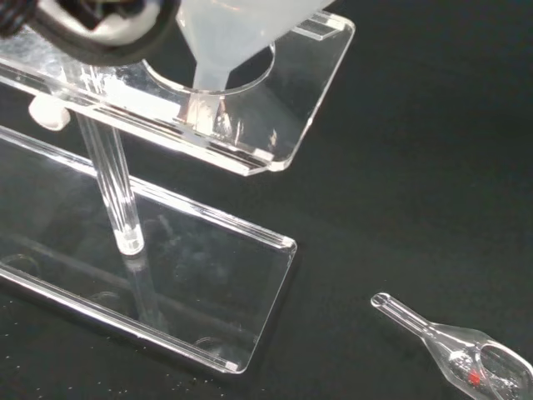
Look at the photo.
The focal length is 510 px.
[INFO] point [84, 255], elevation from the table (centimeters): 0.0
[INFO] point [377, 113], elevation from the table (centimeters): 0.0
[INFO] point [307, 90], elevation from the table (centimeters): 18.7
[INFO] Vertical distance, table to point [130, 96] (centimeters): 18.6
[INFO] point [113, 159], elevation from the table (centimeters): 9.8
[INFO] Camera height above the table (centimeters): 30.5
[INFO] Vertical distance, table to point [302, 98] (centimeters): 18.7
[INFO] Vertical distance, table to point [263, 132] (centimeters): 18.7
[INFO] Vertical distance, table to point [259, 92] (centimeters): 18.7
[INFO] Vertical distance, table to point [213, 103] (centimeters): 18.7
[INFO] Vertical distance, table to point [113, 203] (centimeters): 6.2
